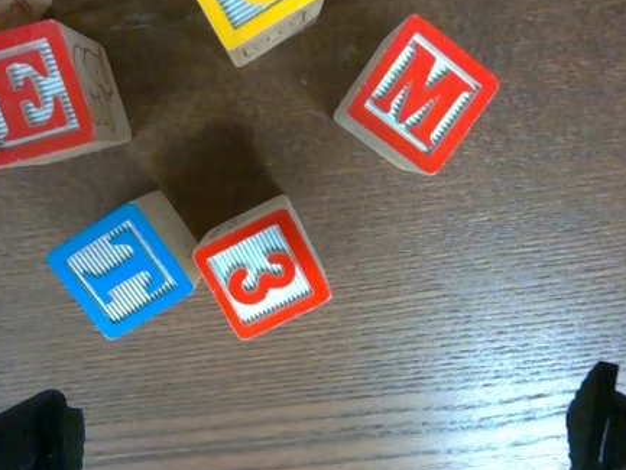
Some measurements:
Jaw opening for the blue-faced cube seen at (122, 268)?
3.7 centimeters
Find the distance between the yellow cube seen at (256, 12) and the camera.
11.6 centimeters
